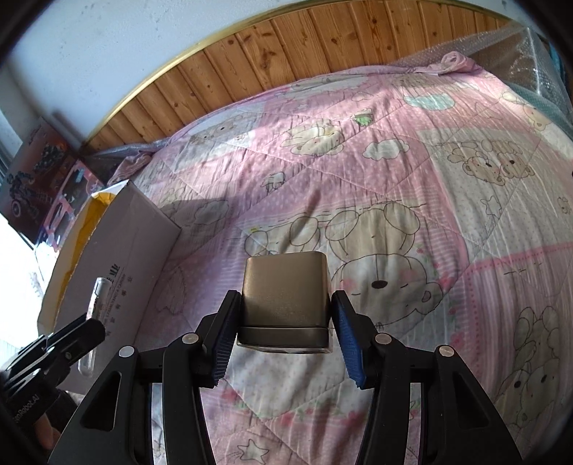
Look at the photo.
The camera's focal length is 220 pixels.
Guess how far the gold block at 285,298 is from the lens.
The estimated depth of the gold block at 285,298 from the camera is 10.8 cm.
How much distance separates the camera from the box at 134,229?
The distance from the camera to the box at 134,229 is 24.8 cm.
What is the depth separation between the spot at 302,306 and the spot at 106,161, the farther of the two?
Along the optical axis, the spot at 106,161 lies beyond the spot at 302,306 by 53.2 cm.
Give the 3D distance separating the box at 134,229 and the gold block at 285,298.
The distance from the box at 134,229 to the gold block at 285,298 is 24.7 cm.
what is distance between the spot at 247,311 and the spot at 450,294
Measured in 3D, the distance from the spot at 247,311 to the spot at 450,294 is 16.6 cm.
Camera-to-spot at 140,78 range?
As far as I can tell, the spot at 140,78 is 44.1 cm from the camera.
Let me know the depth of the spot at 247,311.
Relative to the camera, the spot at 247,311 sits at a depth of 10.9 cm.
